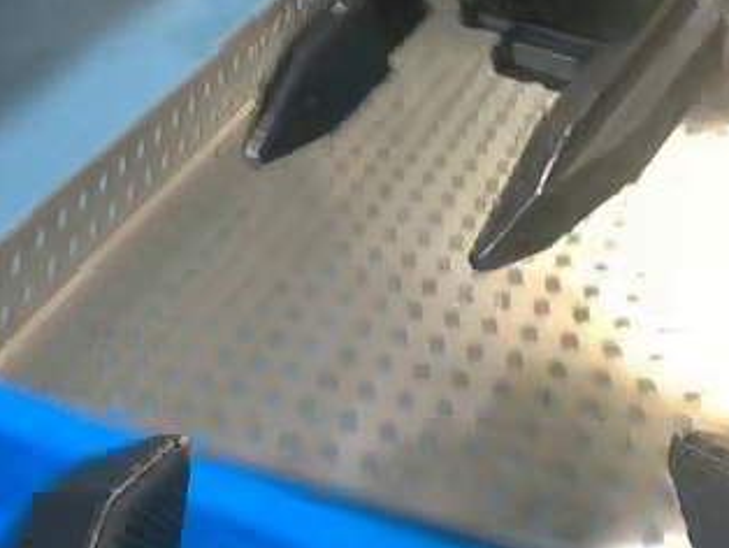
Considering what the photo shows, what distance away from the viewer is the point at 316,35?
228mm

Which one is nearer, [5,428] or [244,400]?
[5,428]

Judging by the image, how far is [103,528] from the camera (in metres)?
0.076

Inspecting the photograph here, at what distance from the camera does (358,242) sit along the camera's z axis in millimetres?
392

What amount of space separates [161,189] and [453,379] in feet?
0.650

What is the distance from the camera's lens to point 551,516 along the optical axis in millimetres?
266

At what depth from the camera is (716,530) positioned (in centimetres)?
9.4

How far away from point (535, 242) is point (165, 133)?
0.980 ft

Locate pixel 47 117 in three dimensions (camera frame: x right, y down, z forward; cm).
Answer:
(-18.1, -8.9, 52.6)

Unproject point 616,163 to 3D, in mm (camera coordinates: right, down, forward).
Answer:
(52, -22, 193)

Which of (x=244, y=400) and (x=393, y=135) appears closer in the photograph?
(x=244, y=400)

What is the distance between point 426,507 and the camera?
275 millimetres

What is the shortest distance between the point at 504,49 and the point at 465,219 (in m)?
0.155

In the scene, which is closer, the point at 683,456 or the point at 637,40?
the point at 683,456

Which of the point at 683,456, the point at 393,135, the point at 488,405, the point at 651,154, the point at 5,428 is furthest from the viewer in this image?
the point at 393,135

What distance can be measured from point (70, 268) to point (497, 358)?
195mm

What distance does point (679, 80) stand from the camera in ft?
0.659

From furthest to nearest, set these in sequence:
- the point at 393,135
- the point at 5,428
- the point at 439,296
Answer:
the point at 393,135
the point at 439,296
the point at 5,428

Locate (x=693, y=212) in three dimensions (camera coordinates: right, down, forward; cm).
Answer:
(13.1, -2.4, 37.5)

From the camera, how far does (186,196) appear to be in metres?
0.444

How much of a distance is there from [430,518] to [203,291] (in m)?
0.158

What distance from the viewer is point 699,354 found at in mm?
313

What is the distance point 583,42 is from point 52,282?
255mm
